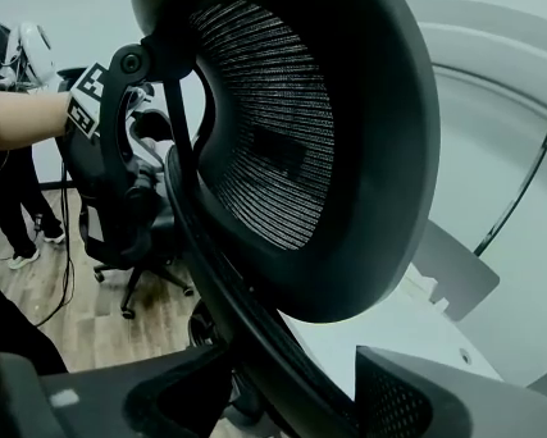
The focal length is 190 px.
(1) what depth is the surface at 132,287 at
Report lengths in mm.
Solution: Around 984 millimetres.
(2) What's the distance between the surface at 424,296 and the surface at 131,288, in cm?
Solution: About 147.5 centimetres.
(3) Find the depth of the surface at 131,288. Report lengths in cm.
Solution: 97.2 centimetres from the camera.
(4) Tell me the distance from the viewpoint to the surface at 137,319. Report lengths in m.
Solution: It's roughly 0.919 metres from the lens.
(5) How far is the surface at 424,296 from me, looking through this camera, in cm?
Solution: I'd estimate 54.7 centimetres.
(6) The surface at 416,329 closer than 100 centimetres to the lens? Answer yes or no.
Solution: Yes.
